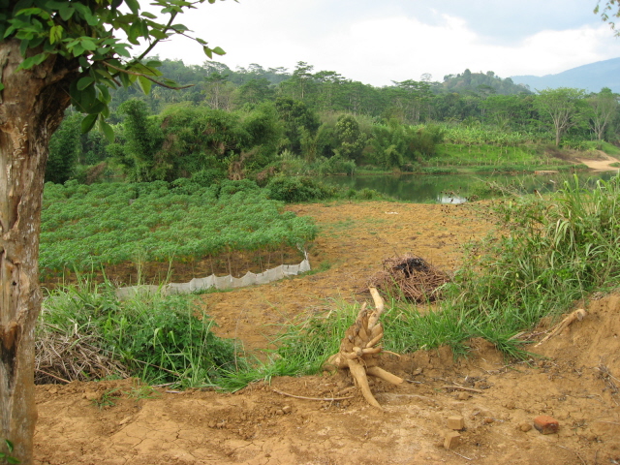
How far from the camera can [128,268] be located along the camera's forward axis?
22.4 ft

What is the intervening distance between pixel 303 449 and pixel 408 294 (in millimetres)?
3463

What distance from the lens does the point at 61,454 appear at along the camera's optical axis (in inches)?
86.4

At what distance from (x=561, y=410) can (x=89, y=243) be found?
6299mm

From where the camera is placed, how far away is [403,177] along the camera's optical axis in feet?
99.2

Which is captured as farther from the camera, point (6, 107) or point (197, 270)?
point (197, 270)

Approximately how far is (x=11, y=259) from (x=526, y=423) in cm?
238

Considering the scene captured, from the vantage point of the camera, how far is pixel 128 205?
11117 millimetres

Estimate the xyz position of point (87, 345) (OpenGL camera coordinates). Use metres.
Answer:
(-1.53, -0.78, -3.39)

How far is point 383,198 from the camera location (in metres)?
16.4

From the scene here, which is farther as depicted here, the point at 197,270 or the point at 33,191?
the point at 197,270

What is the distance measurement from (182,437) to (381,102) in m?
51.8

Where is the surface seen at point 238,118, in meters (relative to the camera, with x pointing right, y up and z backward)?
(-2.40, 3.84, -16.64)

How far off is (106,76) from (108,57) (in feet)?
0.21

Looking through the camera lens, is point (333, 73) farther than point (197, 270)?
Yes

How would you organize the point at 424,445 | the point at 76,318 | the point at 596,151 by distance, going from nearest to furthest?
1. the point at 424,445
2. the point at 76,318
3. the point at 596,151

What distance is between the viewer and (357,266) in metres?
7.55

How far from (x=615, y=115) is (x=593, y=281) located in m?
52.6

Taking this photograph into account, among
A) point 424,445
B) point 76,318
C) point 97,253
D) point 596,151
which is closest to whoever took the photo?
point 424,445

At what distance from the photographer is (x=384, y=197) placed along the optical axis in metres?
16.6

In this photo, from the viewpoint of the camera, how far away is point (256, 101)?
42.7 metres

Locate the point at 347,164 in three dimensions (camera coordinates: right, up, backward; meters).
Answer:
(2.33, 4.26, -30.77)

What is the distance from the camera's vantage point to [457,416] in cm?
252
